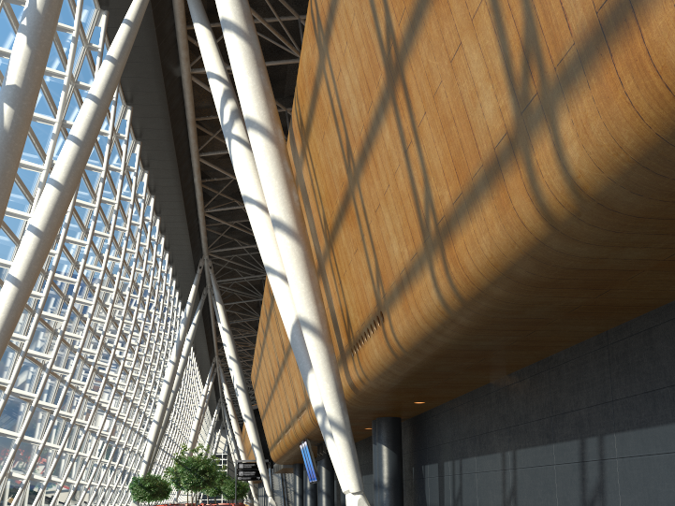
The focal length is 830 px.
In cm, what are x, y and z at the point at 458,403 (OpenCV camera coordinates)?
(206, 256, 1389)

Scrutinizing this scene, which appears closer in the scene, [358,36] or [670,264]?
[670,264]

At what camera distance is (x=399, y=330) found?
1000cm

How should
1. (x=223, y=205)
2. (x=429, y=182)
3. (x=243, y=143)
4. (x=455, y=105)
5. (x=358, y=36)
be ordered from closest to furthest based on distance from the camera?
(x=455, y=105)
(x=429, y=182)
(x=358, y=36)
(x=243, y=143)
(x=223, y=205)

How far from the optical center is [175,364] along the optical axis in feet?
147

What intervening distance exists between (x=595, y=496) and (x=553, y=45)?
5.38m

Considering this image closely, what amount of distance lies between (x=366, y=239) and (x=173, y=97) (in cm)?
1868

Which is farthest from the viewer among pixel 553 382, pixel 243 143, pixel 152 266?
pixel 152 266

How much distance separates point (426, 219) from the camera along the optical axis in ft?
26.3

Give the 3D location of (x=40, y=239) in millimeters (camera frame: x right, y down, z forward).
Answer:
(-5801, -251, 16144)

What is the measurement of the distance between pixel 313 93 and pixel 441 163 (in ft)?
16.2

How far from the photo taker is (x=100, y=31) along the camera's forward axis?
75.6ft

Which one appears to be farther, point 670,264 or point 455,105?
point 455,105

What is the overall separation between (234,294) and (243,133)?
46859 millimetres

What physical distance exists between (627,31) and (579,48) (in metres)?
0.48

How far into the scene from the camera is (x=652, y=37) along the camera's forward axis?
4043 millimetres

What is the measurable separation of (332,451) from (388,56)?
8.74 meters

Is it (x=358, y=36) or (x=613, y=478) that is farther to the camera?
(x=358, y=36)

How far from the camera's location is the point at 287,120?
34152 mm

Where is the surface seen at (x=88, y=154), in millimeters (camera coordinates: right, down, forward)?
(-5203, -2036, 17456)

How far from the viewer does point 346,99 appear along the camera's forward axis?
1002cm

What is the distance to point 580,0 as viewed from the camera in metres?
4.60

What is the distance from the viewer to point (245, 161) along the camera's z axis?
17.6m
